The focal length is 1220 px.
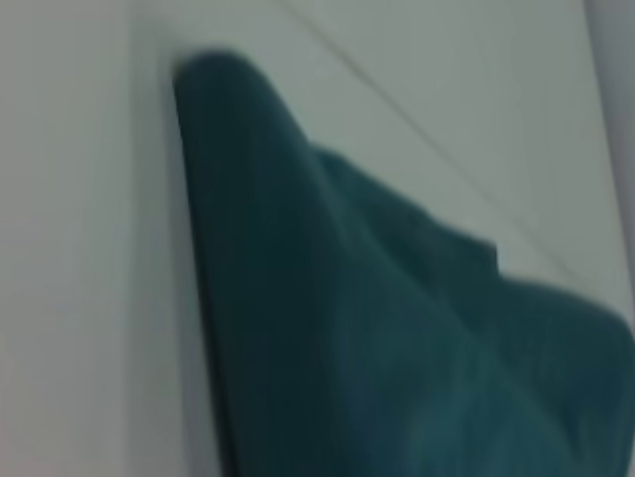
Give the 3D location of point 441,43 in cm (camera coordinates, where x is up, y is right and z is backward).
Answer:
(10.4, 6.6, -64.4)

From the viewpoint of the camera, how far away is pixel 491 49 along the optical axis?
72.7cm

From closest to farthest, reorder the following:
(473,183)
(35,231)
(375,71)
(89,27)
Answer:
(35,231) < (89,27) < (375,71) < (473,183)

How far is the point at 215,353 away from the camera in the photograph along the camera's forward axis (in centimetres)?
36.6

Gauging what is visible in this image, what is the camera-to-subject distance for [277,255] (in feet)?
1.161

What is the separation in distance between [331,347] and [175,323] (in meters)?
0.046

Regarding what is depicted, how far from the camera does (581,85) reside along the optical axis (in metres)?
0.935

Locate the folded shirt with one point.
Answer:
[413, 431]

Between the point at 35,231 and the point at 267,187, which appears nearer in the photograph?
the point at 35,231

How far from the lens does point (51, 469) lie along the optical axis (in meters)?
0.290

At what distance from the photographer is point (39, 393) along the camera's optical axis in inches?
11.50

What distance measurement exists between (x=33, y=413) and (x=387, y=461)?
10.0 centimetres

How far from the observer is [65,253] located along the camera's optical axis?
31.3 cm

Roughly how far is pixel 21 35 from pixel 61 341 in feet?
0.269

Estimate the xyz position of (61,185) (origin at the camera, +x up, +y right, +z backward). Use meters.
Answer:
(0.014, -0.067, -0.318)

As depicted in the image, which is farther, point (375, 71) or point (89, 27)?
point (375, 71)

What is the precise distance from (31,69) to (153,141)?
5.5 cm

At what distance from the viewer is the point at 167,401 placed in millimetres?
339
